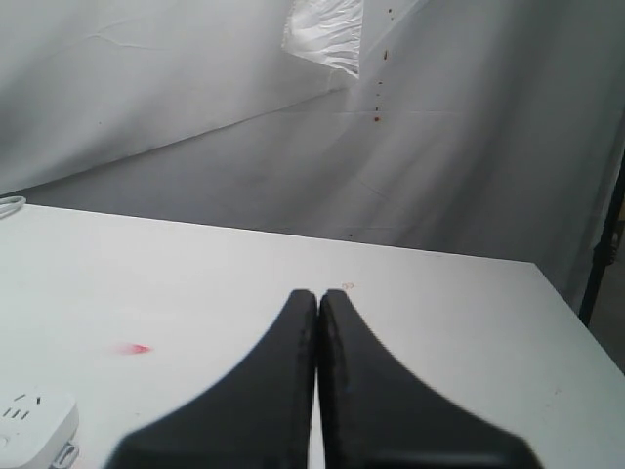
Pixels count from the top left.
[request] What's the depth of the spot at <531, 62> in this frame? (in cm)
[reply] 87.2 cm.
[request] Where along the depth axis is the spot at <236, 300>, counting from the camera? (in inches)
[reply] 21.0 in.
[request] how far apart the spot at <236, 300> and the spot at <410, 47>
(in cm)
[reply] 57.9 cm.
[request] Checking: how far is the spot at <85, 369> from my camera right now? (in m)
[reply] 0.411 m.
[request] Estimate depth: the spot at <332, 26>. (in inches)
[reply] 30.9 in.
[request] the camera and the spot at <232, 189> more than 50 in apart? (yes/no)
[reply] No.
